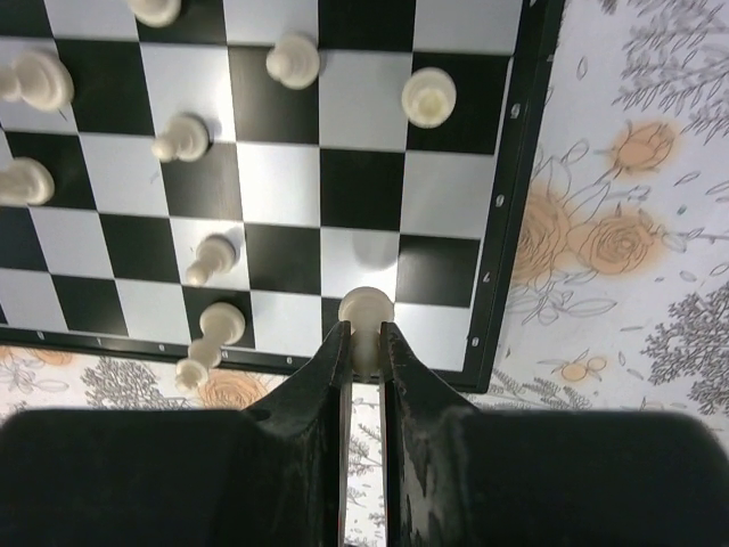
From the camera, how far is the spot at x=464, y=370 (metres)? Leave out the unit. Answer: 0.202
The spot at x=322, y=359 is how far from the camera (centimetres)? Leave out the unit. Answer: 11.0
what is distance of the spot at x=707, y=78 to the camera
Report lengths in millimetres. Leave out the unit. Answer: 155
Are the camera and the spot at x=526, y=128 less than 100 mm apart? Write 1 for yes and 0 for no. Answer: 0
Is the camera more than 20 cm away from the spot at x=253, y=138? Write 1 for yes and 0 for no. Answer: 0
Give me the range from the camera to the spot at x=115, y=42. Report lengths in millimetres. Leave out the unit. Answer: 154
